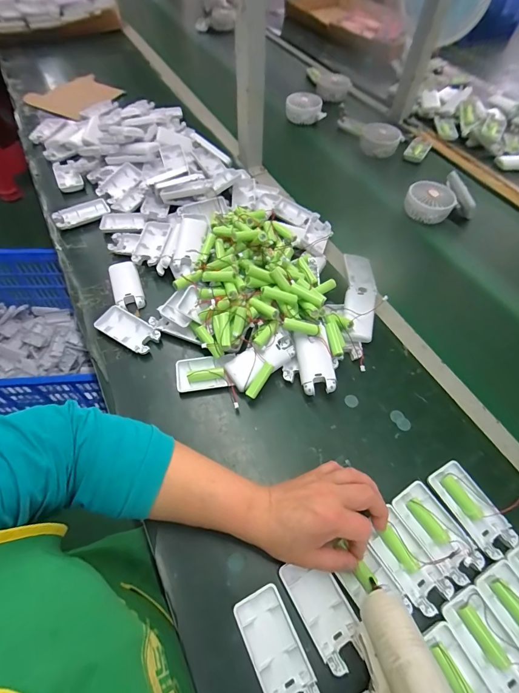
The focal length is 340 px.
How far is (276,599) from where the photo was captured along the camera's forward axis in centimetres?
33.8

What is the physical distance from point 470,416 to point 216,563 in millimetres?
365

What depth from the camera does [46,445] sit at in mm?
293

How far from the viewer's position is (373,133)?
2.465 ft

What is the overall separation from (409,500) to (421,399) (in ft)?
0.447

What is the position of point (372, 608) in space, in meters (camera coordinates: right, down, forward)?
(0.097, 0.225, 0.293)

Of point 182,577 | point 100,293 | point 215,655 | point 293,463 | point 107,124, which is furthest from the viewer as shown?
point 107,124

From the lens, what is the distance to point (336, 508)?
324 mm

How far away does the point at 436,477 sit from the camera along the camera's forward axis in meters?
0.397

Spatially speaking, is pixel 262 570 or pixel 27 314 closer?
pixel 262 570

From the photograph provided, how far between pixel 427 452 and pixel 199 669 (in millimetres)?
330

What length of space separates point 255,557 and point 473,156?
3.052 ft

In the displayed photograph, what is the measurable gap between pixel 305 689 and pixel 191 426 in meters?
0.275

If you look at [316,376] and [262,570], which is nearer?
[262,570]

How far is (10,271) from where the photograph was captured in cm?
116.0

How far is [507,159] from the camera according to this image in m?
0.761

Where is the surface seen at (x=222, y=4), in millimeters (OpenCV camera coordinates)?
(-131, -1198, 1194)

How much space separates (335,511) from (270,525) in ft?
0.206

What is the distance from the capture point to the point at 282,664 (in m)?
0.315

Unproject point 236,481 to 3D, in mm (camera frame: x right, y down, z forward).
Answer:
(-23, 138, 347)

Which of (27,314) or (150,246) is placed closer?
(150,246)

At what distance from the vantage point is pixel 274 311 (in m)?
0.452

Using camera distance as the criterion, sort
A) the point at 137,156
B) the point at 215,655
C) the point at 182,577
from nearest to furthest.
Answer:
the point at 215,655, the point at 182,577, the point at 137,156
